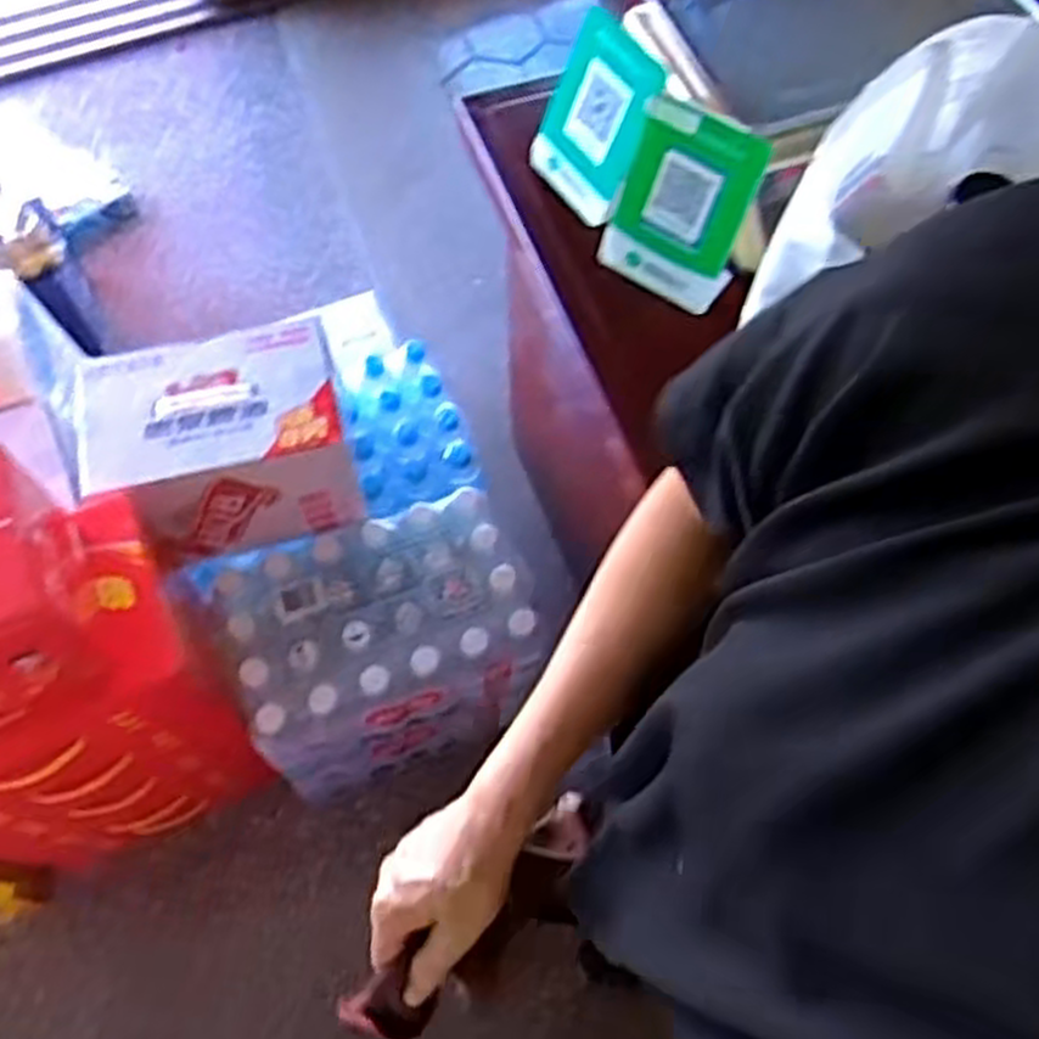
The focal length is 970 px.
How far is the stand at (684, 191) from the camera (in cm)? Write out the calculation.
Opposite edges: (719, 114), (653, 294)
True size ≈ 17.0 cm
Apparent size = √((719 − 653)² + (294 − 114)²) = 192 px
Distance = focal length × true size ÷ apparent size = 970 × 17.0 ÷ 192 = 85.9 cm
